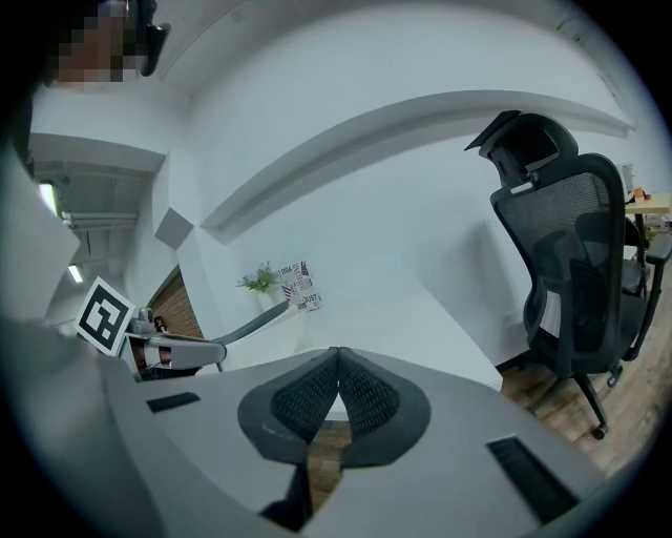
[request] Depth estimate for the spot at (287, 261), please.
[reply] 32.8 inches
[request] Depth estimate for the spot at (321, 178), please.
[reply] 28.4 inches
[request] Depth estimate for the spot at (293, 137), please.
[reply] 22.5 inches
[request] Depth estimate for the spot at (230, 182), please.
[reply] 27.3 inches
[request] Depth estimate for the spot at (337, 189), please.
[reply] 27.9 inches
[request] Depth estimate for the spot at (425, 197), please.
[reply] 24.0 inches
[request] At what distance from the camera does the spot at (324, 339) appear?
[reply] 16.6 inches
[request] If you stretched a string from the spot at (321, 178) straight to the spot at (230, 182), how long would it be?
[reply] 19.6 inches
